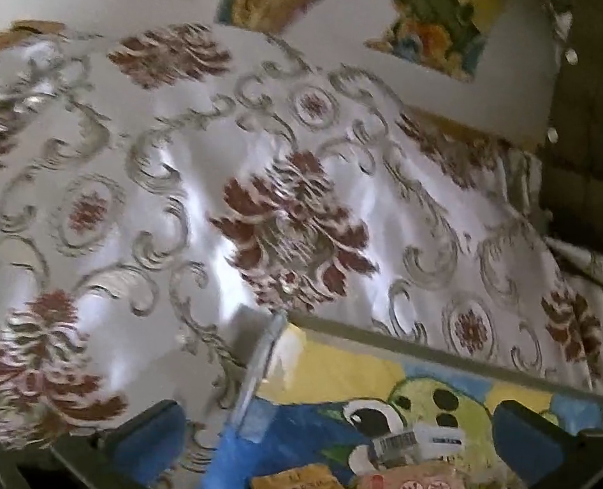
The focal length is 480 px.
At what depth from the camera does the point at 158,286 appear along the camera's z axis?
0.39 meters

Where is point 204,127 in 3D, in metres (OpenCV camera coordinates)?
(-0.104, -0.126, 0.495)

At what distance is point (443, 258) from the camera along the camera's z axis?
49.4 centimetres

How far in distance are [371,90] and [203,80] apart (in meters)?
0.23

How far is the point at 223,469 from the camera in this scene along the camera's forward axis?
26.0cm

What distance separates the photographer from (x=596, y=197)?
0.62 metres

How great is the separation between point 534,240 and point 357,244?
285 millimetres

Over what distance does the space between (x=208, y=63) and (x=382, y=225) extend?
0.987ft

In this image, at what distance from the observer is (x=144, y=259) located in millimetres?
392

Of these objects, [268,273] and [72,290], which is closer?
[72,290]

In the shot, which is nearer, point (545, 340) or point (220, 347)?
point (220, 347)

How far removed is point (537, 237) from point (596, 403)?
0.899 feet

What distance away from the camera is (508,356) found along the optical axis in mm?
447

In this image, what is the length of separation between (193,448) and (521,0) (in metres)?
1.00

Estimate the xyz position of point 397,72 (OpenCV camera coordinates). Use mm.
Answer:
(186, -348, 905)

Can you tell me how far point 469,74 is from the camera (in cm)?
90.8

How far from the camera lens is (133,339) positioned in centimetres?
35.4

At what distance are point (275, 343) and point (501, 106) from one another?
809 mm

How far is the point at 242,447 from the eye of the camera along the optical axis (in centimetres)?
28.8

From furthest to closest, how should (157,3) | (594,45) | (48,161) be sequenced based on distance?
(157,3) → (594,45) → (48,161)

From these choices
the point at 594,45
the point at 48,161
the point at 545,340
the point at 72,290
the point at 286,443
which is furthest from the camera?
the point at 594,45

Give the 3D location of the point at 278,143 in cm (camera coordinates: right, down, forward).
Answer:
(-2.6, -11.0, 51.4)

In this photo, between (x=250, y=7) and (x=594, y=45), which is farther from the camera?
(x=250, y=7)
